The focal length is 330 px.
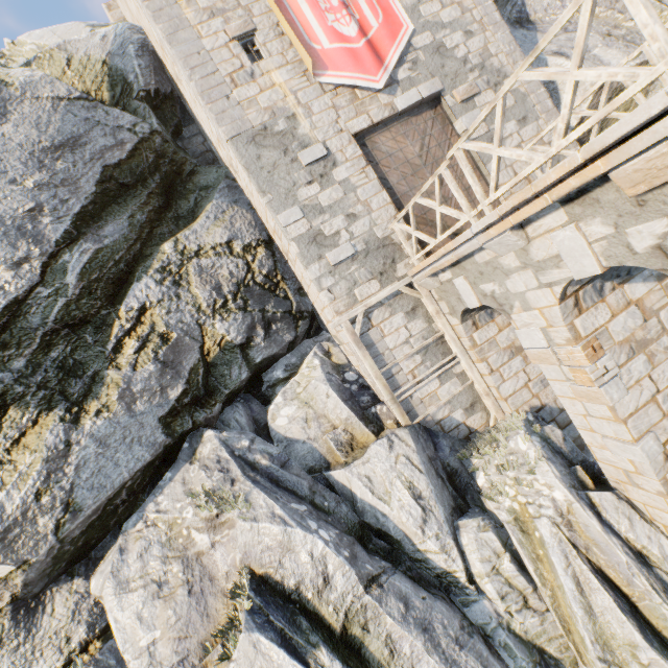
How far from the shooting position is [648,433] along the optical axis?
5.51 m

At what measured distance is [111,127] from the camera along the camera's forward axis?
920 centimetres

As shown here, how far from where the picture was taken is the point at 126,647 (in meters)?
6.01

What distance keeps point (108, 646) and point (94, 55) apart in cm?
1546

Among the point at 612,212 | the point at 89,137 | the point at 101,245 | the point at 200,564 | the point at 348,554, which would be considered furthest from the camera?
the point at 89,137

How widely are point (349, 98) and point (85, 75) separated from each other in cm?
828

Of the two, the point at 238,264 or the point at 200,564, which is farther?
the point at 238,264

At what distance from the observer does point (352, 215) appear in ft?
28.9

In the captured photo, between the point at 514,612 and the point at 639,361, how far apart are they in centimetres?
507

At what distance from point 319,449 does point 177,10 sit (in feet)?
38.4

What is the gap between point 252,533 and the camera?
646 cm

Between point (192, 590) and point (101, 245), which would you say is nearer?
point (192, 590)

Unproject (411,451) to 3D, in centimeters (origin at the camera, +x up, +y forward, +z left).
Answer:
(-267, 760, -177)

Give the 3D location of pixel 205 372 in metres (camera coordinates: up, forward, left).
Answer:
(-1.00, 8.79, 3.39)

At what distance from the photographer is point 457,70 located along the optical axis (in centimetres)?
961

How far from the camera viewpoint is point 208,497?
7035 mm

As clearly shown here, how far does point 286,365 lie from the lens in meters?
9.99

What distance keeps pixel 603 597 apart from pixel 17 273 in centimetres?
1285

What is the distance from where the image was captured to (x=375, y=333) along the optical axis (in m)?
8.65

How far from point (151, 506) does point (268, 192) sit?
7865 millimetres

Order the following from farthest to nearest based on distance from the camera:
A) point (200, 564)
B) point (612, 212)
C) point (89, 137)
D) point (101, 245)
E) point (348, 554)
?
1. point (89, 137)
2. point (101, 245)
3. point (200, 564)
4. point (348, 554)
5. point (612, 212)

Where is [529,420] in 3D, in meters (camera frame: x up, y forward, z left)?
(-2.06, 8.00, -4.69)

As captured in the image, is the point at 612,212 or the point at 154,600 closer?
the point at 612,212
